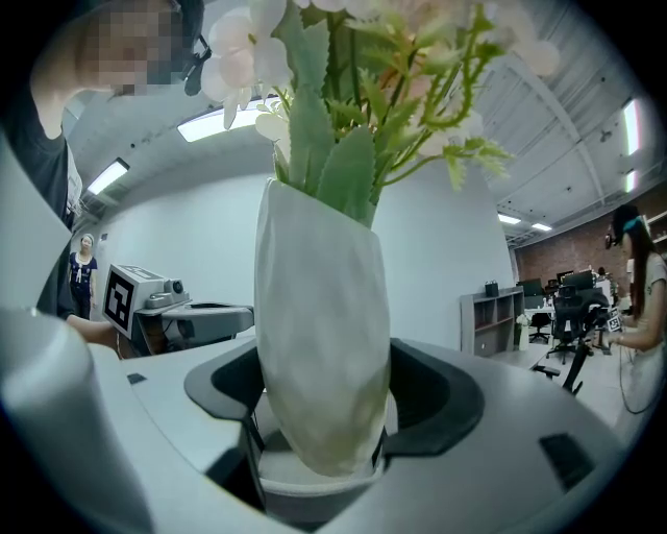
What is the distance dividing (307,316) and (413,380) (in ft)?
0.22

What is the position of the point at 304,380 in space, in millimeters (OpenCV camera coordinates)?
(-15, 60, 70)

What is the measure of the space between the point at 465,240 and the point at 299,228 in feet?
5.87

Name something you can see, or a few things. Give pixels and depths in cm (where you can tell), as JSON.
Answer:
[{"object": "white vase", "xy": [319, 335], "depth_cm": 7.3}, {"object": "flowers", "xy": [354, 63]}]

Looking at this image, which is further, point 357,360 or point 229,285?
point 229,285

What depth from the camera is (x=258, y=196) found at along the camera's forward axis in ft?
4.18

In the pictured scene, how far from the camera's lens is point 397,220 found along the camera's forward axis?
49.76 inches

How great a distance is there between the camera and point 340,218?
0.267 feet

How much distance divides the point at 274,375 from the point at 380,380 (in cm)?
6.3

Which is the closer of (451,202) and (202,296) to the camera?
(202,296)

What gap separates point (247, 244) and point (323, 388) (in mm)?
1321

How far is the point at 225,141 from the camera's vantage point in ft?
3.97

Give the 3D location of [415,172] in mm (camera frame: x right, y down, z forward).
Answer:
(863, -963, 1405)

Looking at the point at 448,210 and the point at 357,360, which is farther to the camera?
the point at 448,210

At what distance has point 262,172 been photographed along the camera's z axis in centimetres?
133.2

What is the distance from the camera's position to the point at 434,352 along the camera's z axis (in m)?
0.07

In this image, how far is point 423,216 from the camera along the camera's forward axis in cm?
129.1

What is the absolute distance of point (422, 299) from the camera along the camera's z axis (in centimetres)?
112.8
